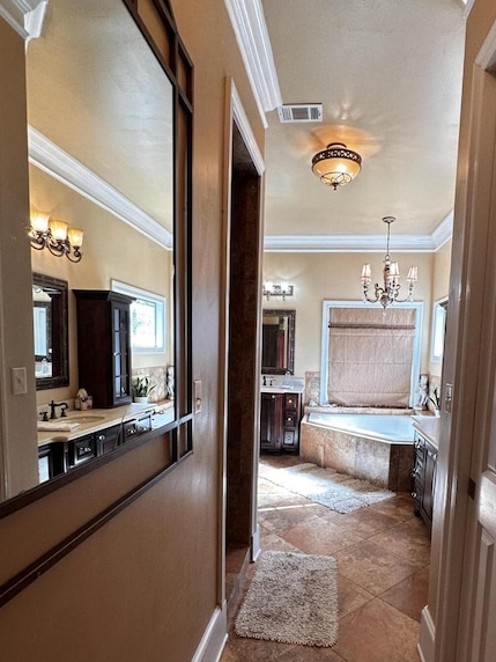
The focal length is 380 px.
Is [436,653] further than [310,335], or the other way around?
[310,335]

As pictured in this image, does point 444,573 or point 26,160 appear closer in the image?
point 26,160

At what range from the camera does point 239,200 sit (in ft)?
8.12

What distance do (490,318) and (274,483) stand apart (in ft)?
10.3

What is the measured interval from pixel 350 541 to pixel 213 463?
5.39 feet

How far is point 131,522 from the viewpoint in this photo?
0.95 m

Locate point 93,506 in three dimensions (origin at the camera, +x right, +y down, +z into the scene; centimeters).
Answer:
(-33, 38, 81)

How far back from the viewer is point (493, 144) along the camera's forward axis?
136 cm

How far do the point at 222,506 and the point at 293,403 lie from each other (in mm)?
3224

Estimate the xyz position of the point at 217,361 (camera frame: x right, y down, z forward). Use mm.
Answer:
(-122, 152, 1694)

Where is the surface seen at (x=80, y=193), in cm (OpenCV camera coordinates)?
(-33, -26, 87)

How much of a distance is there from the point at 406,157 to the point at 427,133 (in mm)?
369

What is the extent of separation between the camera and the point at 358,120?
8.75ft

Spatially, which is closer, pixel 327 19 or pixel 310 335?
pixel 327 19

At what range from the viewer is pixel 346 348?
5.30 m

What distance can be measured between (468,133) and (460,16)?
30.5 inches

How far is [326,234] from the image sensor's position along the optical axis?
5.28 metres

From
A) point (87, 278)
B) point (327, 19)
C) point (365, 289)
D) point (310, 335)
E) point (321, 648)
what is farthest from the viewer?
point (310, 335)

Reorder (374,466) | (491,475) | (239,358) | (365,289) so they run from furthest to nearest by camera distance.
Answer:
(365,289), (374,466), (239,358), (491,475)

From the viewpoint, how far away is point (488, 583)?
3.47 feet

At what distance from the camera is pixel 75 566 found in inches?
29.2

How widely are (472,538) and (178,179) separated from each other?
5.20ft

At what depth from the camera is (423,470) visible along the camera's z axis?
279 centimetres
